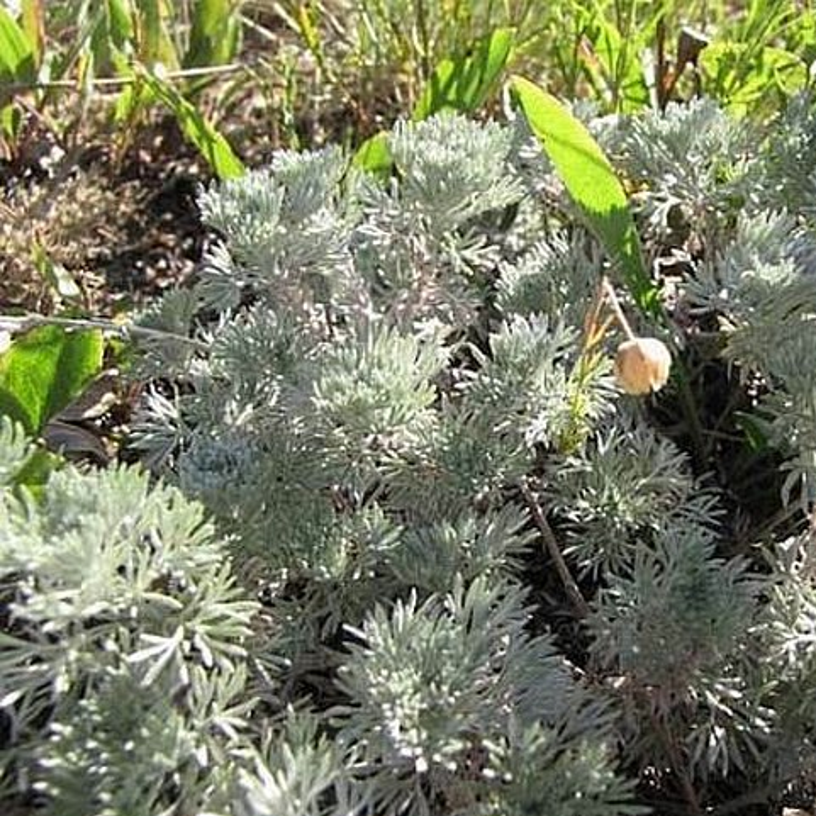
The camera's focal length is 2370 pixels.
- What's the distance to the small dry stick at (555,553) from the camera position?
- Somewhere near 16.2in.
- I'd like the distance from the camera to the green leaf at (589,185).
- It's 17.5in away.
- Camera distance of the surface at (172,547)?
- About 14.9in from the camera.
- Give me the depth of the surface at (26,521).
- I'd estimate 14.9in.
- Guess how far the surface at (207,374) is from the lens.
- Approximately 17.1in.
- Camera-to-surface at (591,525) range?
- That's 16.4in.
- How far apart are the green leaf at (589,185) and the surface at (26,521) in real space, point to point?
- approx 5.0in
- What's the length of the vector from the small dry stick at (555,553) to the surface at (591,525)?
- roughly 0.3in
